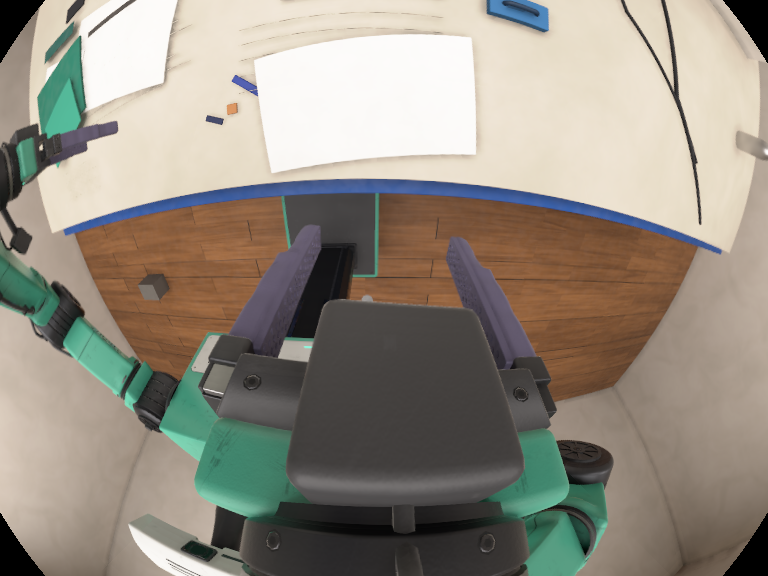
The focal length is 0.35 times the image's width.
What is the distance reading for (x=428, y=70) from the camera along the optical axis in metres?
0.359

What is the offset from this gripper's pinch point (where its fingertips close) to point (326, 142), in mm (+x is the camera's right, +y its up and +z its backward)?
(-106, 239, -269)

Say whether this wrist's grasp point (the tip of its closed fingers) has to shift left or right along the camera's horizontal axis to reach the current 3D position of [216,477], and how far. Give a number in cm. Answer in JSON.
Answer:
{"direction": "left", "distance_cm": 3.3}

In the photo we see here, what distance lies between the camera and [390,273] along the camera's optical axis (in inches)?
58.51

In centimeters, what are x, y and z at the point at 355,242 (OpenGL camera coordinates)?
(-12.0, 19.1, -111.0)

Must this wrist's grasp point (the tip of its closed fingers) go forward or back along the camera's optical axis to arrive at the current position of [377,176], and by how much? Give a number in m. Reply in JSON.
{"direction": "forward", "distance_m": 0.322}

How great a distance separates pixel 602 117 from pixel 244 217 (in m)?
1.525

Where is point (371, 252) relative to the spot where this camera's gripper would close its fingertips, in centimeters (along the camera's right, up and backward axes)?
(-5.4, 12.3, -97.2)

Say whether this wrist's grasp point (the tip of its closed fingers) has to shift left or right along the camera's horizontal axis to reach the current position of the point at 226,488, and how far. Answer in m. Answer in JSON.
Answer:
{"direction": "left", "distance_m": 0.030}

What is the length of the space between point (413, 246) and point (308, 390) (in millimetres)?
1389

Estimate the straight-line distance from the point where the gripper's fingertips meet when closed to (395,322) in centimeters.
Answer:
12.4

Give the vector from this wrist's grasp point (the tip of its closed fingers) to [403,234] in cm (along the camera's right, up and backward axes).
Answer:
(9.9, 24.5, -118.7)

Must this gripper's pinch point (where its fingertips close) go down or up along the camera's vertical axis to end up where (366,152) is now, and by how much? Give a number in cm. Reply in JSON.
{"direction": "up", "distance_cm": 22.1}

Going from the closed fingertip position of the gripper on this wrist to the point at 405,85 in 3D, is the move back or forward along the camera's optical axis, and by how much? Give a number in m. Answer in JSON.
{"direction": "forward", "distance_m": 0.211}

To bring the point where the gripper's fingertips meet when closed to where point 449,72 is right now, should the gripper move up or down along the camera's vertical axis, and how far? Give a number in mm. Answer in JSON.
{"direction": "up", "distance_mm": 356}

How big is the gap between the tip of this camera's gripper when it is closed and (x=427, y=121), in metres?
0.378

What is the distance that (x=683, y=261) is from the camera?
143.6 cm

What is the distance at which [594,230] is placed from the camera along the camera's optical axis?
1.320m

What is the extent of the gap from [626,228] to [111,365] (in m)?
2.432

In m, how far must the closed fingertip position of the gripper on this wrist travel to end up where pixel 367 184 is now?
0.416
